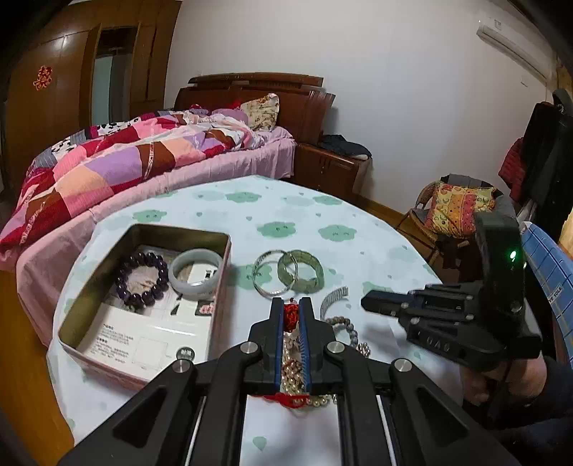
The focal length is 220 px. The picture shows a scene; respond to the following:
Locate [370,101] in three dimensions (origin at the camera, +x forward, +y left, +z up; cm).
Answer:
(145.0, -67.6, 120.6)

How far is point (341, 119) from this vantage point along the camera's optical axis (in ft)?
5.412

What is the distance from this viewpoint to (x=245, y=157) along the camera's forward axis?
1.211 metres

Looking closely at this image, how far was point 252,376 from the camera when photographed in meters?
0.066

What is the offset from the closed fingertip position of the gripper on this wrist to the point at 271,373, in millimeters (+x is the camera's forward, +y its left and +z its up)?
(-62, 6, -9)

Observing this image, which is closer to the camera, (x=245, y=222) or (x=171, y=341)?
(x=171, y=341)

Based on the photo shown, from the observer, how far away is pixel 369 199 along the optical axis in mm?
1893

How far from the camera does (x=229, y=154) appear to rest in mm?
1167

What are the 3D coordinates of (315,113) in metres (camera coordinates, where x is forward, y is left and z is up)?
(1.531, -0.214, 1.072)

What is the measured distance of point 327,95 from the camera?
57.44 inches

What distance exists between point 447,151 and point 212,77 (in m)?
2.502

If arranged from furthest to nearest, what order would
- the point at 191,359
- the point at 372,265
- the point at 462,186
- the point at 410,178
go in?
the point at 410,178, the point at 462,186, the point at 372,265, the point at 191,359

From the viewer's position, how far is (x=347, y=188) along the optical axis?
5.096 feet

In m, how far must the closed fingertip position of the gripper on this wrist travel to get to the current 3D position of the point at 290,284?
0.131

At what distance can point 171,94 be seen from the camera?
235.7 cm

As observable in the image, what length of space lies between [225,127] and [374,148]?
1.212 meters

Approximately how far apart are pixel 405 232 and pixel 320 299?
1081mm

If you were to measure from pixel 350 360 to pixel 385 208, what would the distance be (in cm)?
200.5

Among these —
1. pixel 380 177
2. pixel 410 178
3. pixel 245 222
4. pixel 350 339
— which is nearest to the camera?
pixel 350 339

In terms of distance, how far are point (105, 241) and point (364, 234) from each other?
45.1 centimetres

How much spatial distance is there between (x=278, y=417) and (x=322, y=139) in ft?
6.062

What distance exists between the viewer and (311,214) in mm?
417

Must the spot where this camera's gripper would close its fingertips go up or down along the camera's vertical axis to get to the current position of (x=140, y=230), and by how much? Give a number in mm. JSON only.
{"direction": "up", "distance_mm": 58}

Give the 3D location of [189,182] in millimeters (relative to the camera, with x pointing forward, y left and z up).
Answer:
(908, 457, 297)

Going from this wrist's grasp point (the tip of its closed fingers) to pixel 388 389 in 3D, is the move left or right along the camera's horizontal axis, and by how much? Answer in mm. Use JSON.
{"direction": "right", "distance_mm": 36}

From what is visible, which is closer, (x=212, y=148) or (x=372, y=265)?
(x=372, y=265)
